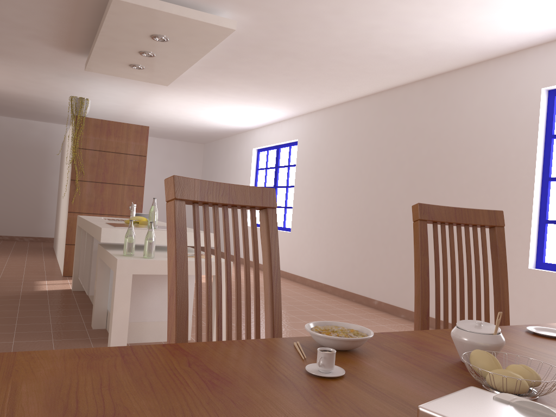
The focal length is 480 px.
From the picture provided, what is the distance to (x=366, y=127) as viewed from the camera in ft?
19.2

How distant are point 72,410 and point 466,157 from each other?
4402 mm

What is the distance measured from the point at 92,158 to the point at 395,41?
397 centimetres

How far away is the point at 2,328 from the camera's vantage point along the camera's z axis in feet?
11.5

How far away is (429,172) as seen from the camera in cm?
485

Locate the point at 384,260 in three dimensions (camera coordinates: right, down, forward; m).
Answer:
(1.19, 0.58, 5.36)

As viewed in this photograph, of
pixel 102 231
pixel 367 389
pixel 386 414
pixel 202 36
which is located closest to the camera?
pixel 386 414

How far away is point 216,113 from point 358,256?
3440 millimetres

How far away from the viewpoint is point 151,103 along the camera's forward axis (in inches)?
289

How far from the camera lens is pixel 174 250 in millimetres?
1059

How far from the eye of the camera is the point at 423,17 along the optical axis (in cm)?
352

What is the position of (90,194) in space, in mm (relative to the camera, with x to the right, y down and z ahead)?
(-2356, -174, 6064)

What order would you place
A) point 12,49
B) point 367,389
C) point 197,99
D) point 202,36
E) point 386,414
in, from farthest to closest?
point 197,99, point 12,49, point 202,36, point 367,389, point 386,414

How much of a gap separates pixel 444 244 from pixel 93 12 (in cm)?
355

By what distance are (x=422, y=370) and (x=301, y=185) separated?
6374 millimetres

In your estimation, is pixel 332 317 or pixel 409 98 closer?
pixel 332 317

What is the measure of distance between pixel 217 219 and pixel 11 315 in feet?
11.4

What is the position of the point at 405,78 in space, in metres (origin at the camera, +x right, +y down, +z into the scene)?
(1.33, -1.36, 5.03)

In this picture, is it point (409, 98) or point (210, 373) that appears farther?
point (409, 98)

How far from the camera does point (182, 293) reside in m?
1.06

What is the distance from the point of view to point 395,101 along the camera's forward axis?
5405 millimetres

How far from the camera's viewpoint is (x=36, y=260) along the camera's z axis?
716cm

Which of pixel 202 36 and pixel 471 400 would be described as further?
pixel 202 36
